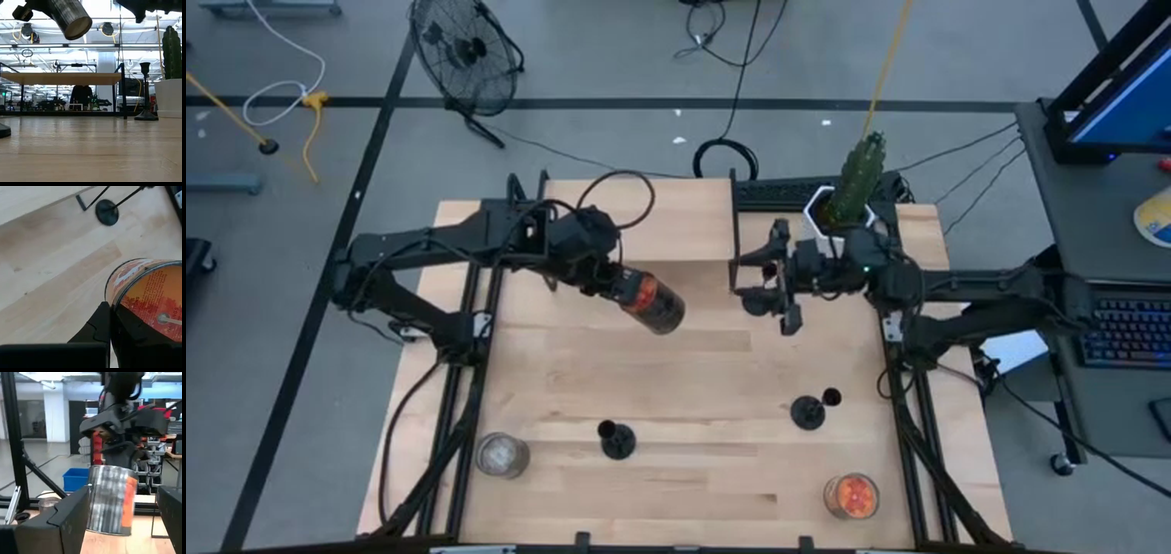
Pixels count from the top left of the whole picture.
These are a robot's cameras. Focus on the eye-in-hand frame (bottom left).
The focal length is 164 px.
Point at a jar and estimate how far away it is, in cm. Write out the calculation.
Location: (112, 500)
Edges: (106, 534), (114, 466)
Size in the image = √((114 - 106)² + (534 - 466)²) = 68 px
Actual size ≈ 8.6 cm
Depth = focal length · actual size / size in the image = 164 · 8.6 / 68 = 20.7 cm
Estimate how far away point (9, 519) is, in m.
0.61
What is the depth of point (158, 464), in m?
2.24
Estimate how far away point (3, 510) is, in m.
0.71
